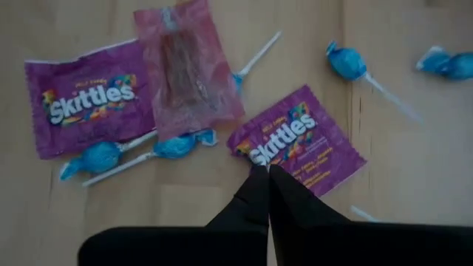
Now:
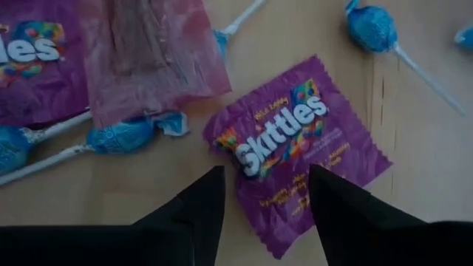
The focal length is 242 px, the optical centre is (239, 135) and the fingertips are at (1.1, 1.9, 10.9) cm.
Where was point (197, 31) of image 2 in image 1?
[222, 75]
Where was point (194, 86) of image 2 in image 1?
[220, 113]
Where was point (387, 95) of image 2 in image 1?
[364, 111]
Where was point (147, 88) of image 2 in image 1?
[191, 115]
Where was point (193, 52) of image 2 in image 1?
[219, 90]
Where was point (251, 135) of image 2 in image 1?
[260, 143]
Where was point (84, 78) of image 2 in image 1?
[151, 109]
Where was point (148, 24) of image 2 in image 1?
[190, 72]
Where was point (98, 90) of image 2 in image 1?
[160, 117]
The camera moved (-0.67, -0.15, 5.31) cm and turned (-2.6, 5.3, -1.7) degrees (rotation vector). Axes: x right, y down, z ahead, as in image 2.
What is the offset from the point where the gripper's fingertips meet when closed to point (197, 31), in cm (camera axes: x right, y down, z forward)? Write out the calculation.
Same point in image 1: (222, 75)
Lens distortion: small
Without the rotation = (222, 75) rotated by (2.6, -5.3, 1.7) degrees = (201, 62)
Parallax in y = 62 - 31 = 31 px
Pixels from centre = 62 - 135 = -73 px
Depth = (focal length * move down - pixels from centre * move ahead) / parallax = (242 * (-0.15) - (-73) * 5.31) / 31 = (-36.3 - (-387.63)) / 31 = 351.33 / 31 = 11.3 cm
Right of the camera = (x - centre x) * depth / focal length = (197 - 239) * 11.3 / 242 = -2.0 cm
Down from the camera = (y - centre y) * depth / focal length = (31 - 135) * 11.3 / 242 = -4.9 cm
Offset = (right, down, depth) - fingertips = (-2.0, -4.9, 11.3) - (1.1, 1.9, 10.9) = (-3.1, -6.8, 0.4) cm
Between the fingers? no
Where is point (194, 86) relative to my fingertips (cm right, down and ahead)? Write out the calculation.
Same point in image 1: (220, 113)
Lens distortion: small
Without the rotation = (220, 113) rotated by (2.6, -5.3, 1.7) degrees = (198, 101)
Parallax in y = 101 - 86 = 15 px
Pixels from centre = 101 - 135 = -34 px
Depth = (focal length * move down - pixels from centre * move ahead) / parallax = (242 * (-0.15) - (-34) * 5.31) / 15 = (-36.3 - (-180.54)) / 15 = 144.24 / 15 = 9.6 cm
Right of the camera = (x - centre x) * depth / focal length = (194 - 239) * 9.6 / 242 = -1.8 cm
Down from the camera = (y - centre y) * depth / focal length = (86 - 135) * 9.6 / 242 = -1.9 cm
Offset = (right, down, depth) - fingertips = (-1.8, -1.9, 9.6) - (1.1, 1.9, 10.9) = (-2.9, -3.8, -1.3) cm
Between the fingers? no
